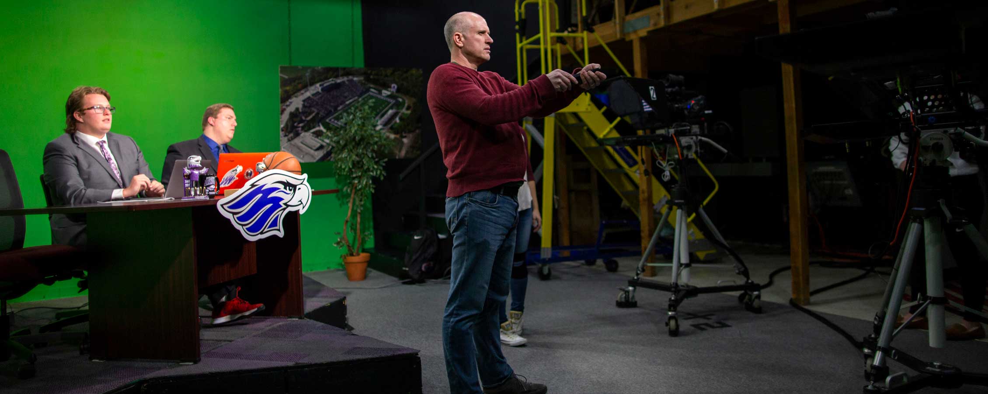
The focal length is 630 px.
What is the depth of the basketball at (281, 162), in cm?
310.7
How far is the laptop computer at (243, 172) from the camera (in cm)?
307.8
